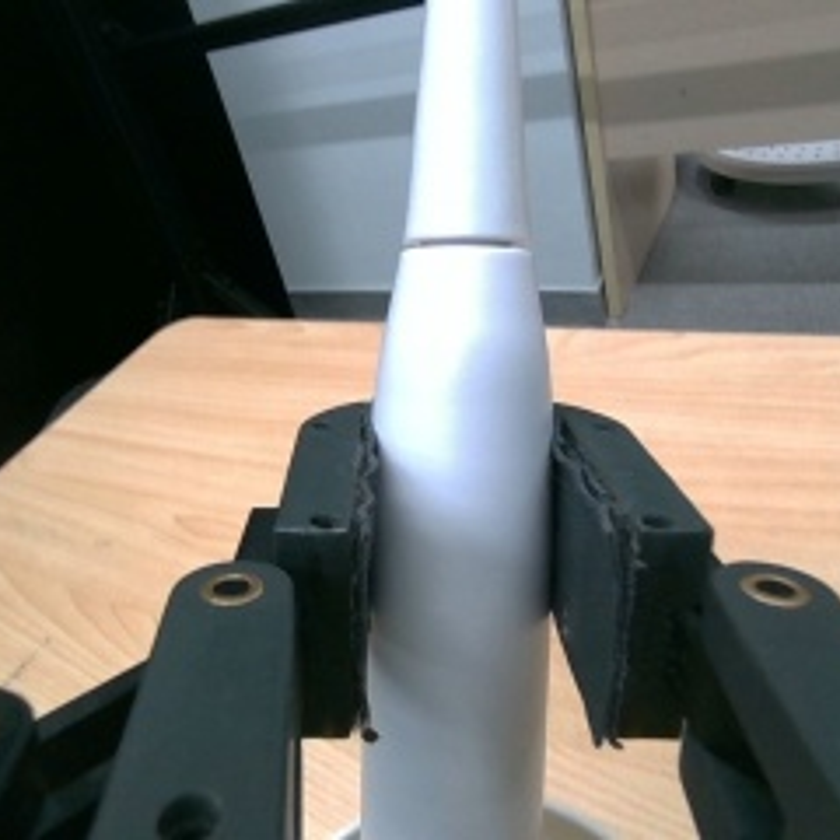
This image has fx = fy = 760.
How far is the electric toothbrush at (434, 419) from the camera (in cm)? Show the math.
Physical size: about 2.2 cm
Endpoints: (372, 418), (550, 423)
Size in pixels = sqrt((550 - 372)^2 + (423 - 418)^2) = 178 px
Distance = focal length * physical size / size in pixels = 760 * 2.2 / 178 = 9.4 cm
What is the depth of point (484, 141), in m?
0.09
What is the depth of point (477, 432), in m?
0.09
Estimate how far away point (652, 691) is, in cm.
7.8
